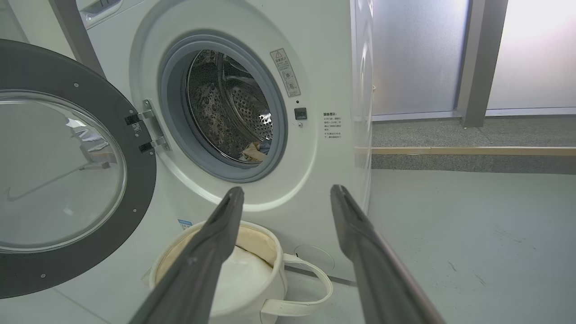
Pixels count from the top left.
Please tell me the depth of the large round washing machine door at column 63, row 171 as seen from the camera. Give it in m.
The large round washing machine door at column 63, row 171 sits about 0.429 m away.
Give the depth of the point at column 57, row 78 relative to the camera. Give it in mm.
Somewhere near 400 mm.
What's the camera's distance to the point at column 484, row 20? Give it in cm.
Depth: 84.9 cm.
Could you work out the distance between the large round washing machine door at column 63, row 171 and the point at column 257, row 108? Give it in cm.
Somewhere around 58.1 cm.
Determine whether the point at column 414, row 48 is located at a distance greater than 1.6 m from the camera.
no
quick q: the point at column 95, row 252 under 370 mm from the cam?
no
